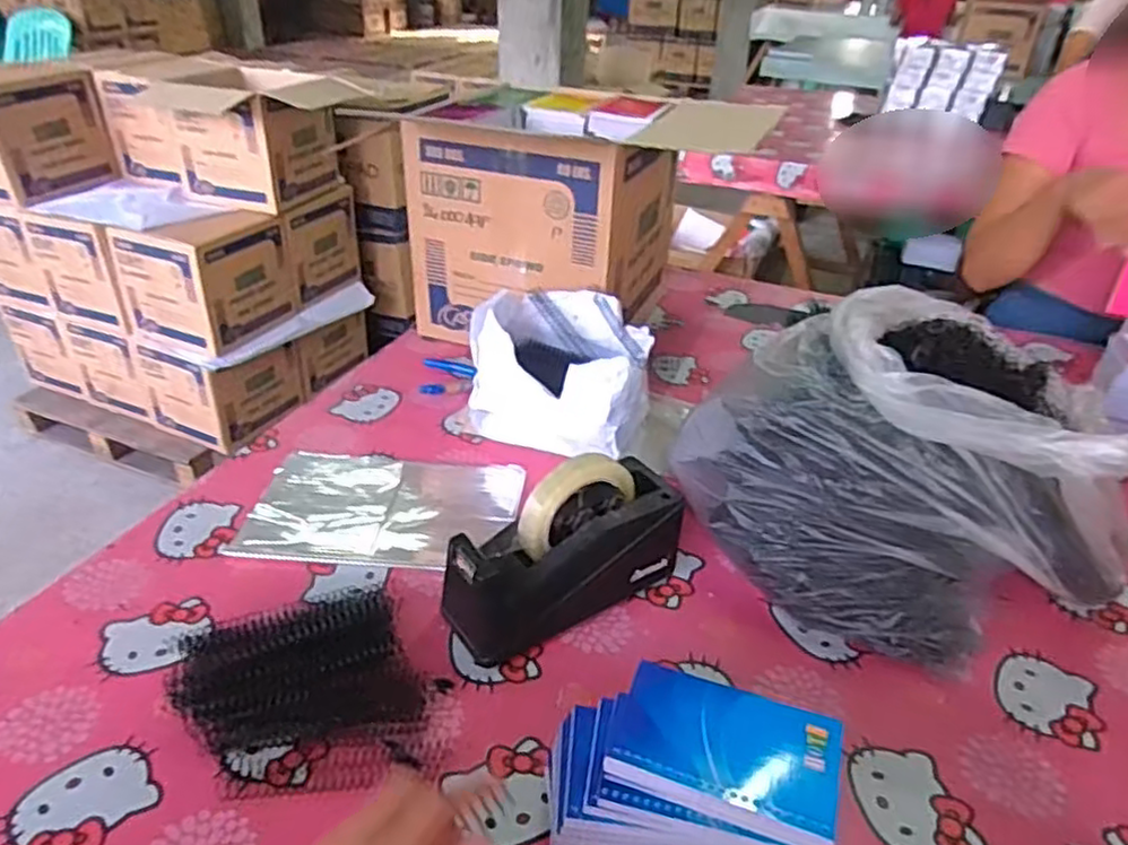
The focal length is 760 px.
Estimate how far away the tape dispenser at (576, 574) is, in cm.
62.7
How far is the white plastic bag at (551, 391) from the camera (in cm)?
87.0
